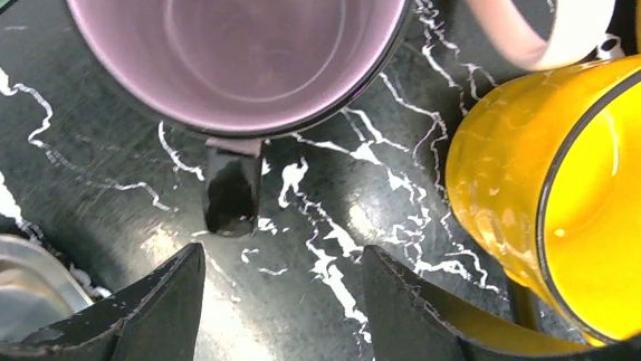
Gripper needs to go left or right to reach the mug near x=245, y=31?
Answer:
left
